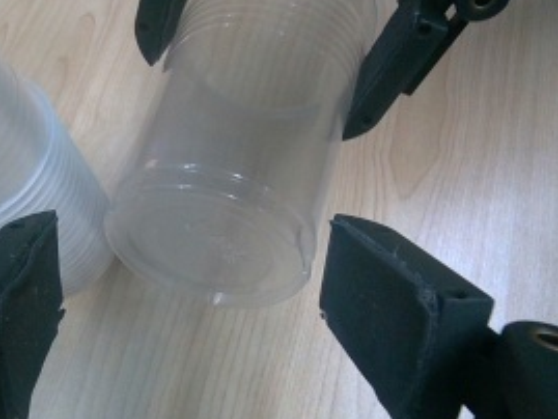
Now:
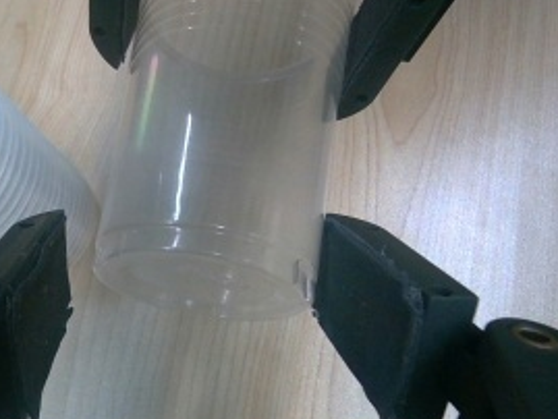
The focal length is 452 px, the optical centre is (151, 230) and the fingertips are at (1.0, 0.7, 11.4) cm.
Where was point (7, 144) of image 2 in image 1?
[57, 161]
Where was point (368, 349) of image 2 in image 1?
[379, 352]
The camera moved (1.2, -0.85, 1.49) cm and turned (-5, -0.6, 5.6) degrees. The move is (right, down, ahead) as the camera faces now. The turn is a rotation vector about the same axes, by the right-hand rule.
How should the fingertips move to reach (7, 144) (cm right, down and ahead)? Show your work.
In image 1: (57, 161)
Lens distortion: small
With the camera's turn undone = (57, 161) rotated by (5, 0.6, -5.6) degrees = (52, 130)
Shift in x = 52 - 7 = 45 px
Pixels from centre = 52 - 151 = -99 px
Depth = (focal length · move right - pixels from centre · move ahead) / shift = (452 · 1.2 - (-99) · 1.49) / 45 = (542.4 - (-147.51)) / 45 = 689.91 / 45 = 15.3 cm
Right of the camera = (x - centre x) · depth / focal length = (7 - 151) · 15.3 / 452 = -4.9 cm
Down from the camera = (y - centre y) · depth / focal length = (144 - 230) · 15.3 / 452 = -2.9 cm
From the fingertips = (right, down, depth) - fingertips = (-4.9, -2.9, 15.3) - (1.0, 0.7, 11.4) = (-5.9, -3.6, 3.9) cm
If I closed now, would that point be between the fingertips? no
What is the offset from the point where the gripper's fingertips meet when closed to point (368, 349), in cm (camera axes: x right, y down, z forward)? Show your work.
In image 1: (379, 352)
Lens distortion: small
With the camera's turn undone = (379, 352) rotated by (5, 0.6, -5.6) degrees = (390, 289)
Shift in y = 289 - 349 = -60 px
Pixels from centre = 289 - 230 = 59 px
Depth = (focal length · move down - pixels from centre · move ahead) / shift = (452 · (-0.85) - 59 · 1.49) / (-60) = (-384.2 - 87.91) / (-60) = -472.11 / (-60) = 7.9 cm
Right of the camera = (x - centre x) · depth / focal length = (368 - 151) · 7.9 / 452 = 3.8 cm
Down from the camera = (y - centre y) · depth / focal length = (349 - 230) · 7.9 / 452 = 2.1 cm
From the fingertips = (right, down, depth) - fingertips = (3.8, 2.1, 7.9) - (1.0, 0.7, 11.4) = (2.8, 1.4, -3.5) cm
If I closed now, would that point be between the fingertips? maybe
